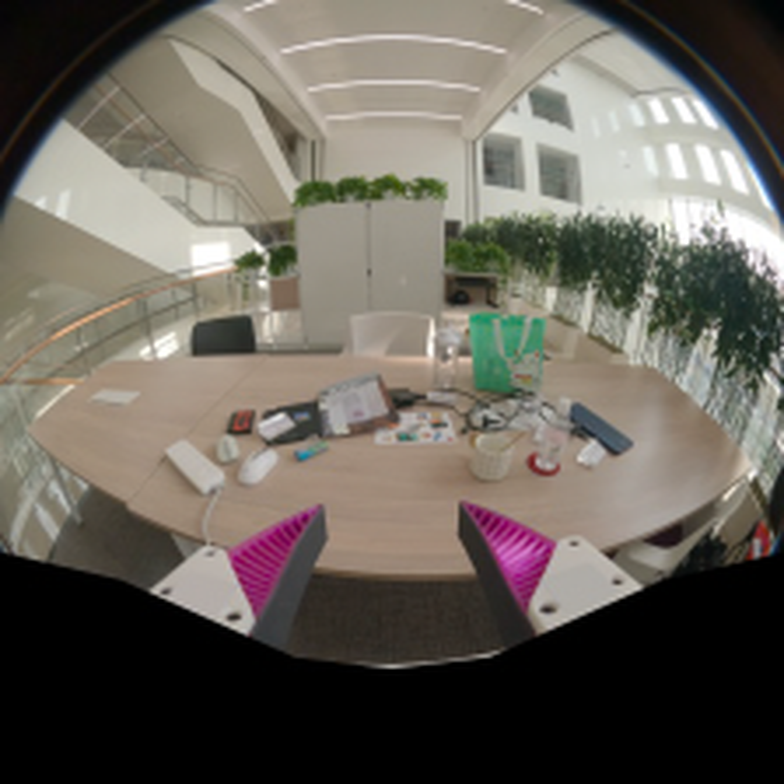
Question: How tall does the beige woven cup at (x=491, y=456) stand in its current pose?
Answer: 7.6 cm

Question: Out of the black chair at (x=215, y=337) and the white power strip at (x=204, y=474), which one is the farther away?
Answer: the black chair

